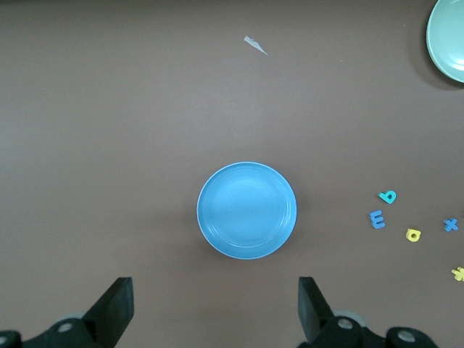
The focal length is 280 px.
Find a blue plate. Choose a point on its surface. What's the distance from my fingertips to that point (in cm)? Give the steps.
Where the fingertips would meet: at (216, 283), depth: about 16.4 cm
Blue plate: at (247, 202), depth: about 57.6 cm
Ahead = object depth - fingertip depth = 57.6 - 16.4 = 41.2 cm
Right of the fingertips: about 3.8 cm
Down from the fingertips: about -1.0 cm
Distance = sqrt(ahead^2 + right^2 + down^2) = sqrt(41.2^2 + 3.8^2 + (-1.0)^2) = 41.4 cm
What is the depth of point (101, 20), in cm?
54.7
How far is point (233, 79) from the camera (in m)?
0.558
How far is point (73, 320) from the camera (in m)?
0.108
